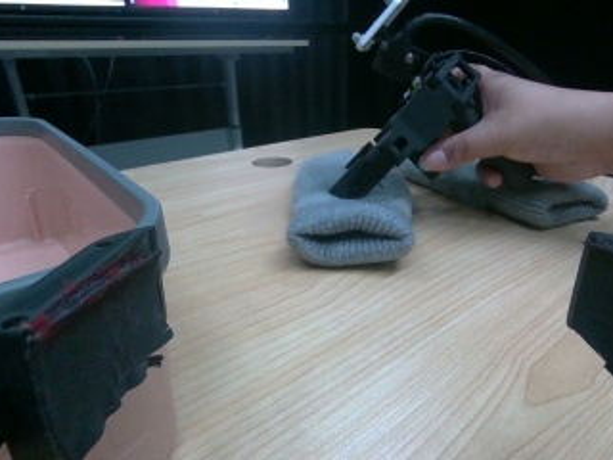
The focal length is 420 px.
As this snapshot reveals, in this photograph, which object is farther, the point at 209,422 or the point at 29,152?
the point at 29,152

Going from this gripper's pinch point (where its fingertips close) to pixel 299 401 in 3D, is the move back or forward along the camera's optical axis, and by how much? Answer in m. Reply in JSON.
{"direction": "forward", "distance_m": 0.060}

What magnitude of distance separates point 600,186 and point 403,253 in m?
0.294

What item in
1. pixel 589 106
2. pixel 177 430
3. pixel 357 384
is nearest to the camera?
pixel 177 430

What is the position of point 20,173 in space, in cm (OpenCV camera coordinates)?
(-20.0, -4.0, 29.9)

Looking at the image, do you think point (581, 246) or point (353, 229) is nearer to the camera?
point (353, 229)

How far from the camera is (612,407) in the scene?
6.36 inches

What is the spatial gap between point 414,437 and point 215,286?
0.488 feet

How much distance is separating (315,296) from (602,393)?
146 mm

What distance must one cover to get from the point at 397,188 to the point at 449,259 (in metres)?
0.081

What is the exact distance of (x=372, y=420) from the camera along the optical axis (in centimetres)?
16.2

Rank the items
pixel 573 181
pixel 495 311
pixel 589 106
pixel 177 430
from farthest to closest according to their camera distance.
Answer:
1. pixel 573 181
2. pixel 589 106
3. pixel 495 311
4. pixel 177 430

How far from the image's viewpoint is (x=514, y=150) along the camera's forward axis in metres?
0.275

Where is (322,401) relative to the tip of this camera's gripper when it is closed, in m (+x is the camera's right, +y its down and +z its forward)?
(-0.009, 0.064, 0.059)

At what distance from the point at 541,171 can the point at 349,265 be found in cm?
16.2

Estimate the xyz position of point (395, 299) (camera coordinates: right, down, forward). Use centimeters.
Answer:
(5.2, 4.1, 23.9)

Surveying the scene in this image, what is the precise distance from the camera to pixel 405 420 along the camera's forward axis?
0.162 m

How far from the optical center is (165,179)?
0.475 meters

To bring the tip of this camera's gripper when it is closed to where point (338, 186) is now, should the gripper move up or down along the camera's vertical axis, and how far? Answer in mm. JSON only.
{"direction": "up", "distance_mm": 41}

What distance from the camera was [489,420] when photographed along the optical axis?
15.9 cm

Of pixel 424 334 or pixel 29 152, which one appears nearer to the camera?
pixel 424 334

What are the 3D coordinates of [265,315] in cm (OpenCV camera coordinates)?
(-2.2, 4.7, 22.9)

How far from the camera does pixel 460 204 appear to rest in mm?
381

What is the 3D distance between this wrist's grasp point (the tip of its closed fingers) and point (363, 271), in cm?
16.1

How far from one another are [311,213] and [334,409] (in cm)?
14.3

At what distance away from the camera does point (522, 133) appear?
266mm

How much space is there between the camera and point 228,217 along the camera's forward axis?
1.181 feet
